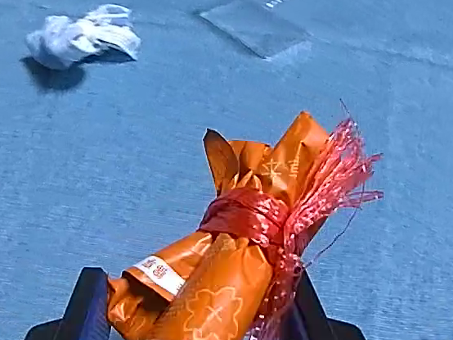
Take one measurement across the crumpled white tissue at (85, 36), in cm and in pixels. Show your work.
Actual size ~ 7.8 cm
Opposite edges: (25, 47), (133, 29)
Size in pixels = sqrt((133 - 25)**2 + (47 - 29)**2) = 109 px
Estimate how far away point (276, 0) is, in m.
0.397
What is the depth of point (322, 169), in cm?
11.2
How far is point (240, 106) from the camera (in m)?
0.310
